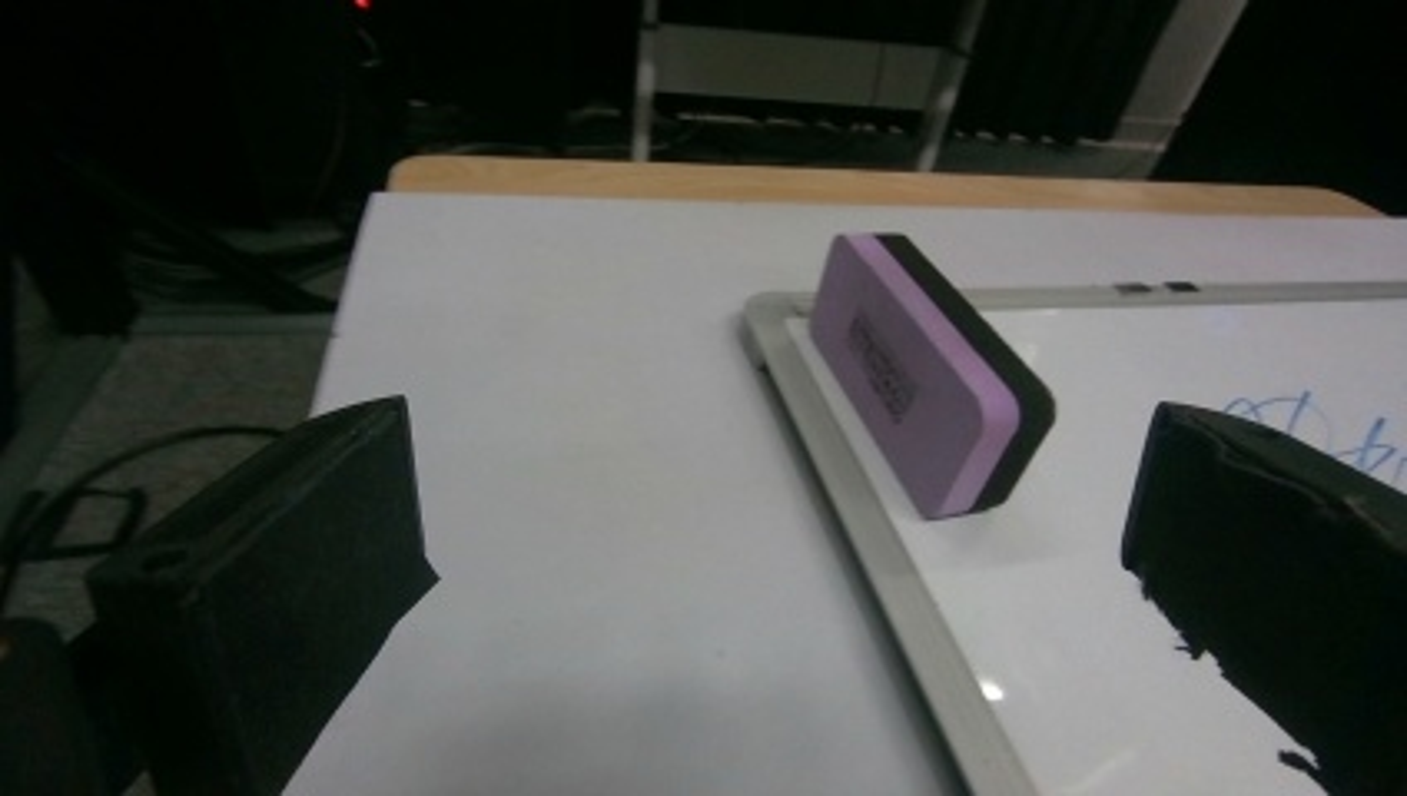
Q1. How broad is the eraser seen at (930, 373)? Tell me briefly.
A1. Just about 2.2 inches.

